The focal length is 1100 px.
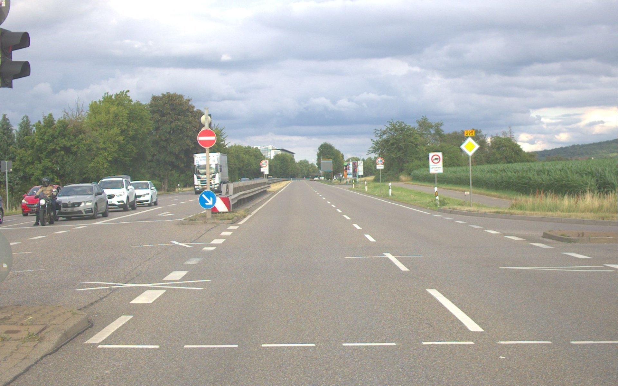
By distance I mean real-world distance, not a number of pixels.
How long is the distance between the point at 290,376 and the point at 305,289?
264 inches

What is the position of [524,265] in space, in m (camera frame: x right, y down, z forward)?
(3.77, 1.31, 19.12)

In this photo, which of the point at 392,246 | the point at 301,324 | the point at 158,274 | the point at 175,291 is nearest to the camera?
the point at 301,324

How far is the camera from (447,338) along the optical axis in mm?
10400

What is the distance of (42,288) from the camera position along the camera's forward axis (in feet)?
50.0

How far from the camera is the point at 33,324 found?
34.2 ft

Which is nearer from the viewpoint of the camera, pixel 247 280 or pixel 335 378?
pixel 335 378

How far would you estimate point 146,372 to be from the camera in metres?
8.65

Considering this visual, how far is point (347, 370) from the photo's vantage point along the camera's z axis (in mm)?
8754

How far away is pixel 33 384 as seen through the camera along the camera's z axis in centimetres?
805

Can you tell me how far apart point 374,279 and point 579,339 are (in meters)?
6.17

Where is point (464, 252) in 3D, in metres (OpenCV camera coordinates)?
(3.12, 1.25, 21.83)

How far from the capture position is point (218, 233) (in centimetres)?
2836

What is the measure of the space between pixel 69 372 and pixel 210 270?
363 inches

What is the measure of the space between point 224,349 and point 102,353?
3.47 ft

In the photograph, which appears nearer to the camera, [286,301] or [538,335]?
[538,335]

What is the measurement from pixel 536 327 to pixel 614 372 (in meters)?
2.43

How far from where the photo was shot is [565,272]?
17.8 m

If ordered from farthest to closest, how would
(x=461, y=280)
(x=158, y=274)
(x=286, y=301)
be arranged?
(x=158, y=274) > (x=461, y=280) > (x=286, y=301)

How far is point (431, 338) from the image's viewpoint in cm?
1033

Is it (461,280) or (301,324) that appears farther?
(461,280)

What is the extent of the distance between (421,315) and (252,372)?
12.5 ft

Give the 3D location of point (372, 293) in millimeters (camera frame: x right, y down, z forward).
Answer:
(844, 1339, 14235)
